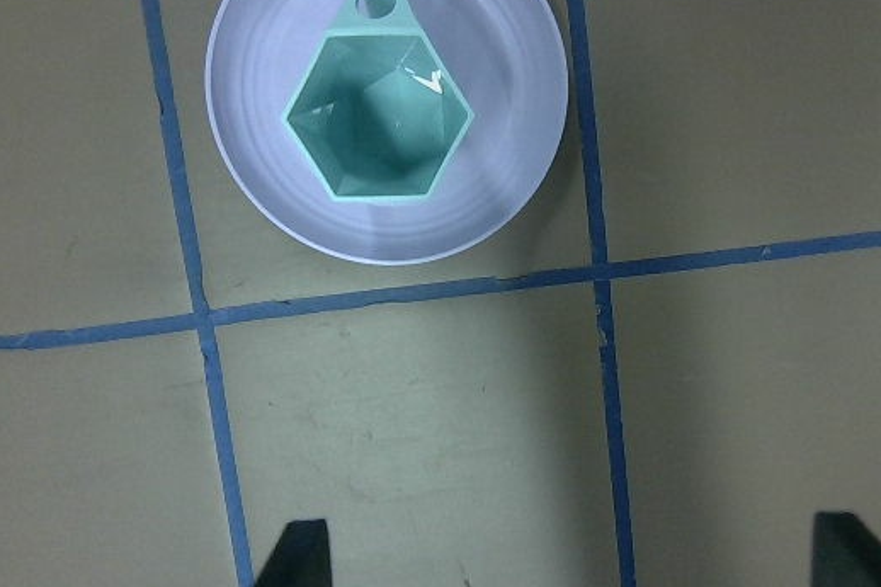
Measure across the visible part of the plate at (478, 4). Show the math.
Real span ~ 20.0 cm
Edge pixels: (206, 82), (567, 82)
Span in the image = 567 - 206 = 361 px
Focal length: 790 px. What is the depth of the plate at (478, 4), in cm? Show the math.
Distance from the camera = focal length * real span / span in the image = 790 * 20.0 / 361 = 43.8 cm
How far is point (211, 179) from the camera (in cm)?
46.7
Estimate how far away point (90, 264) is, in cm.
47.0
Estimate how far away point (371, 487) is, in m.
0.496
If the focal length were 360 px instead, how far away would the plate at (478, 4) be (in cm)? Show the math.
Distance from the camera = focal length * real span / span in the image = 360 * 20.0 / 361 = 19.9 cm
